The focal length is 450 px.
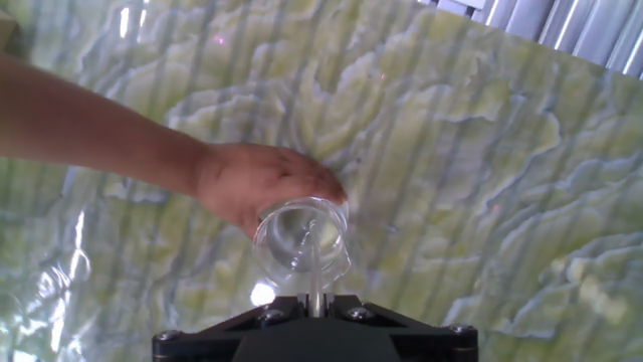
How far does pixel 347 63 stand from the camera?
0.53m

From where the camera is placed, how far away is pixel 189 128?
559 mm

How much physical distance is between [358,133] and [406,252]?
0.16 metres

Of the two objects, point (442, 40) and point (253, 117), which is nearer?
point (442, 40)

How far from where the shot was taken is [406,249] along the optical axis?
56.7 cm

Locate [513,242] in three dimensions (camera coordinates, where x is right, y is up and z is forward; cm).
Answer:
(23.0, -8.0, 55.3)

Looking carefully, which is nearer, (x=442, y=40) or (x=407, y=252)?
(x=442, y=40)

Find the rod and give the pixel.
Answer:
(314, 263)

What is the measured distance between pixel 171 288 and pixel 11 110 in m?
0.35

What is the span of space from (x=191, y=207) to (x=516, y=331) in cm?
44.1

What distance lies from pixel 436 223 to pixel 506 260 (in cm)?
9.7

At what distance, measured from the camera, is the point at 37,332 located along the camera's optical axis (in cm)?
63.8

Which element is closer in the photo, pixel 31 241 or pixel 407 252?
pixel 407 252

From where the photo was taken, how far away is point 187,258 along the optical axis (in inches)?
23.42

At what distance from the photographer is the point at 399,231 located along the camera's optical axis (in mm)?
563

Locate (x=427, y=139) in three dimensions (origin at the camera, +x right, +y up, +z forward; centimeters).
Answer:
(12.2, 4.4, 53.7)

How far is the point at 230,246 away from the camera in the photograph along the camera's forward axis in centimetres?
58.6

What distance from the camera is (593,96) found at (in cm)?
51.1
